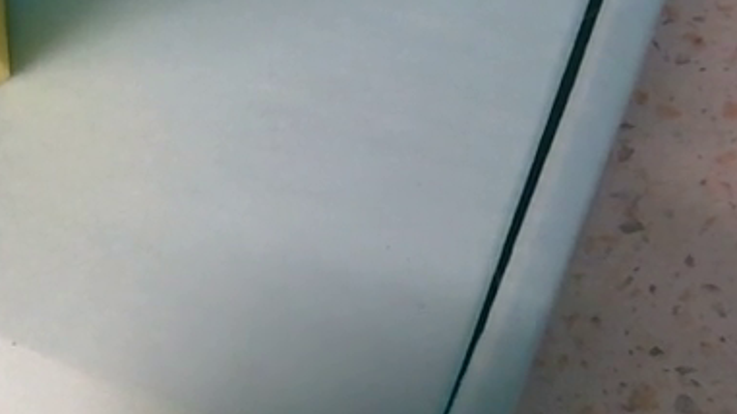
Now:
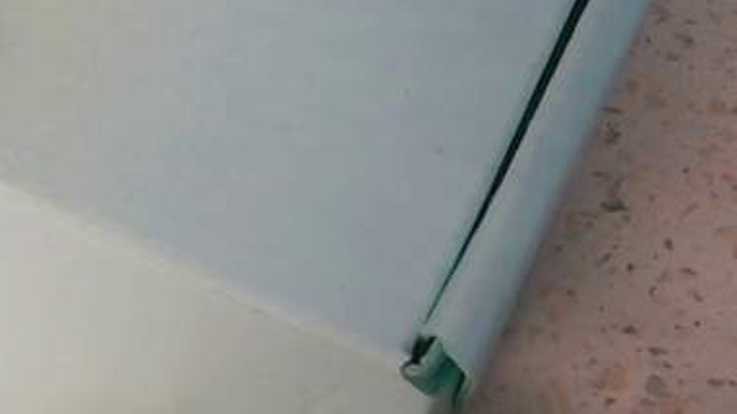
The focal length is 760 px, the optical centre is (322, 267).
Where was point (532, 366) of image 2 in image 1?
[564, 394]
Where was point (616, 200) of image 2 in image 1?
[633, 220]
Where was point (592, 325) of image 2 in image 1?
[619, 350]
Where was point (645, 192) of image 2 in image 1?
[662, 209]
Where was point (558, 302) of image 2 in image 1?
[584, 330]
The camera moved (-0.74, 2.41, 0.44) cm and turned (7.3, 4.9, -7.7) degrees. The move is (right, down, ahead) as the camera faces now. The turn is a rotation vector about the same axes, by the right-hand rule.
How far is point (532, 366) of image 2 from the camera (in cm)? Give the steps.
Same point in image 1: (564, 394)
Lens distortion: small
Without the rotation = (564, 394) rotated by (-7.3, -4.9, 7.7) degrees = (475, 520)
Shift in y = 520 - 366 = 154 px
Pixels from centre = 520 - 267 = 253 px
Depth = (focal length * move down - pixels from centre * move ahead) / shift = (760 * 2.41 - 253 * 0.44) / 154 = (1831.6 - 111.32) / 154 = 1720.28 / 154 = 11.2 cm
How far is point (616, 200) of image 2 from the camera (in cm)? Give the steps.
Same point in image 1: (633, 220)
Lens distortion: small
Without the rotation = (633, 220) rotated by (-7.3, -4.9, 7.7) degrees = (558, 353)
Shift in y = 353 - 200 = 153 px
Pixels from centre = 353 - 267 = 86 px
Depth = (focal length * move down - pixels from centre * move ahead) / shift = (760 * 2.41 - 86 * 0.44) / 153 = (1831.6 - 37.84) / 153 = 1793.76 / 153 = 11.7 cm
